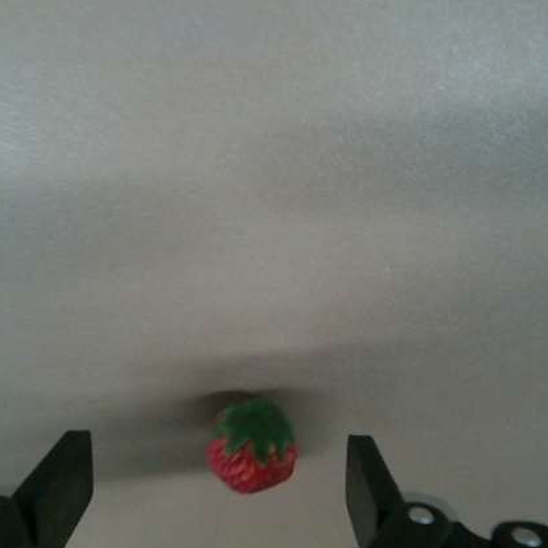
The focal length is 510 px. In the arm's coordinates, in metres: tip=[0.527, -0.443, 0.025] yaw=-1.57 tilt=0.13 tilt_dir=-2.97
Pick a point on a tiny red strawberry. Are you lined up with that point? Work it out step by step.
Tiny red strawberry: at (252, 445)
Spot straight below the gripper: (220, 453)
Error right in the picture ≈ 0.011 m
Error up in the picture ≈ 0.003 m
Picture right, in the arm's axes = (cos(yaw), sin(yaw)) = (cos(-1.57), sin(-1.57)) = (0.001, -1.000)
Picture up, in the arm's axes = (-sin(yaw), cos(yaw)) = (1.000, 0.001)
Move = error right × picture right + error up × picture up = 0.011 × (0.001, -1.000) + 0.003 × (1.000, 0.001) = (0.003, -0.011) m
Target = tip + move = (0.527, -0.443) + (0.003, -0.011) = (0.530, -0.454) m
Distance to move = √(0.003² + (-0.011)²) = 0.011 m
Lined up (within 0.02 m)? 0.011 < 0.02, so yes
